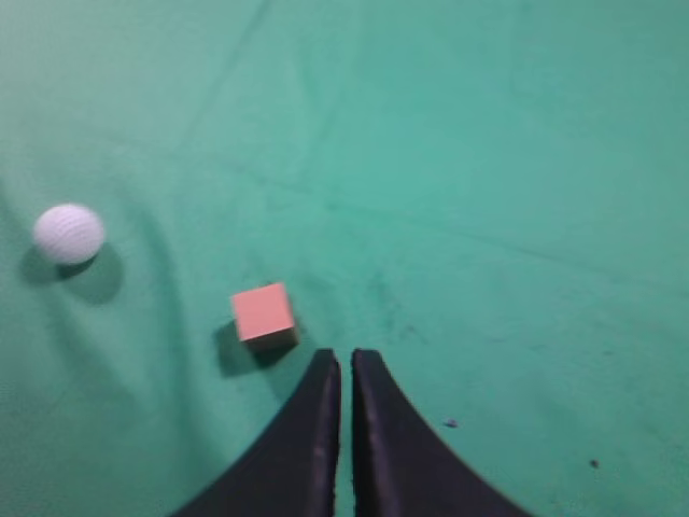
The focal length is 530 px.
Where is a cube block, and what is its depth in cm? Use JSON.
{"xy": [264, 312], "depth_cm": 31.1}
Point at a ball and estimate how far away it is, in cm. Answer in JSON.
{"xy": [70, 233], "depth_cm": 33.5}
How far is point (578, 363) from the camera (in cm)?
32.0
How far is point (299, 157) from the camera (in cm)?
41.1
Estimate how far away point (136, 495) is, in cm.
29.1
